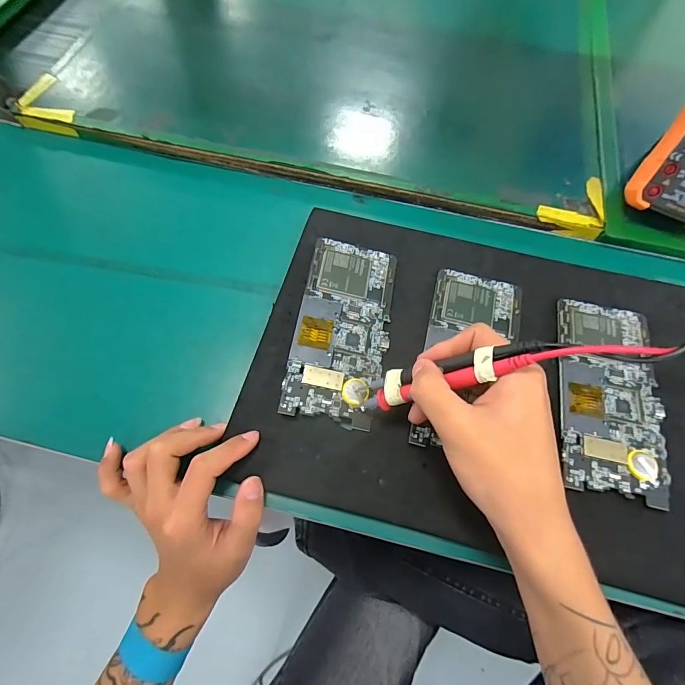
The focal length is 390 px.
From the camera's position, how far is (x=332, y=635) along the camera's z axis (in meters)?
0.409

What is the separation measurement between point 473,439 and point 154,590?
256 millimetres

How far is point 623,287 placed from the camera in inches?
13.62

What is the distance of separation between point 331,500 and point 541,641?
139 millimetres

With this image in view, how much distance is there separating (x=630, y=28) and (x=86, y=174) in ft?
4.902

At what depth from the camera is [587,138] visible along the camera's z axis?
1.389ft

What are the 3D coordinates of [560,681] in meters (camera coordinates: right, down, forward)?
(0.115, 0.179, 0.208)

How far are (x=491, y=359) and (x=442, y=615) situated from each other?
0.954 feet

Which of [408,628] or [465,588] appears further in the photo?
[408,628]

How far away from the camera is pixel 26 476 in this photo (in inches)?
39.18

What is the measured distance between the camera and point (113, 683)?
268 mm

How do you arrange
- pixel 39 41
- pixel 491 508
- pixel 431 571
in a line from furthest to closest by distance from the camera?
pixel 39 41, pixel 431 571, pixel 491 508

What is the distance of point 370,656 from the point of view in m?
0.388

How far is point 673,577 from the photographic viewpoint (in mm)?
253

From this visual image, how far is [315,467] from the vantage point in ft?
0.898

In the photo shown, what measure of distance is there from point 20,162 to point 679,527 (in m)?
0.657

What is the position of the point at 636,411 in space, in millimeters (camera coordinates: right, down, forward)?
(217, 51, 291)

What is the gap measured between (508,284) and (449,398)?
16.6 cm

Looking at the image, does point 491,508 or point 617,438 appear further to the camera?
point 617,438

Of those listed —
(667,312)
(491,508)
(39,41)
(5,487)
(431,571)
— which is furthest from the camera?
(5,487)

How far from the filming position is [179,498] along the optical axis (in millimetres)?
250

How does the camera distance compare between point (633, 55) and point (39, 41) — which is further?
point (633, 55)

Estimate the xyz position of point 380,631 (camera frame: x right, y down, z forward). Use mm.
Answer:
(39, 293, 399)
